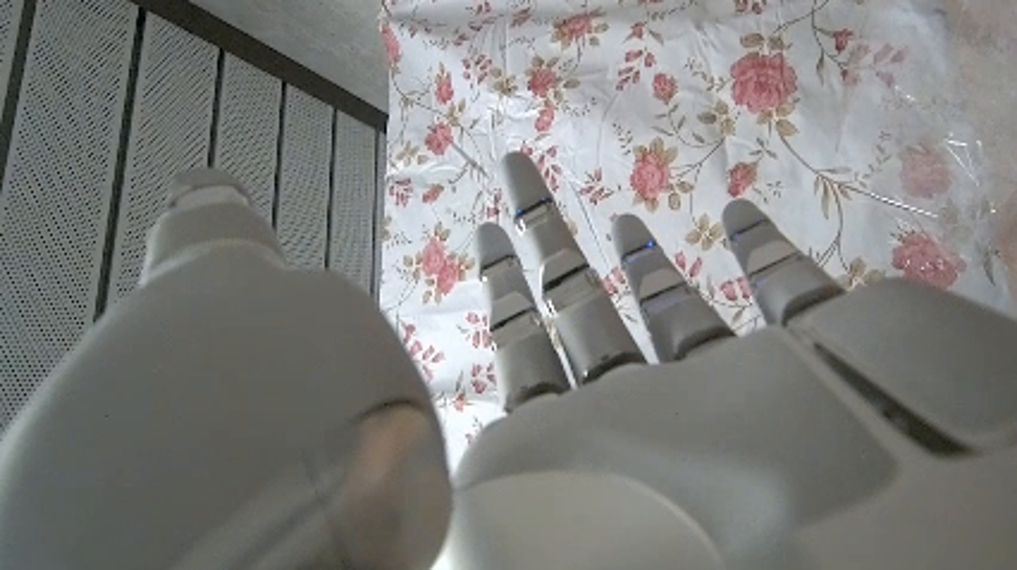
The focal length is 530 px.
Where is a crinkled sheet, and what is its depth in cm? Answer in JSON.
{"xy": [667, 29], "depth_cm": 78.2}
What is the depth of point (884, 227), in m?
0.61
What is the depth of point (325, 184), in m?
1.74
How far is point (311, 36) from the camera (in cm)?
156.5
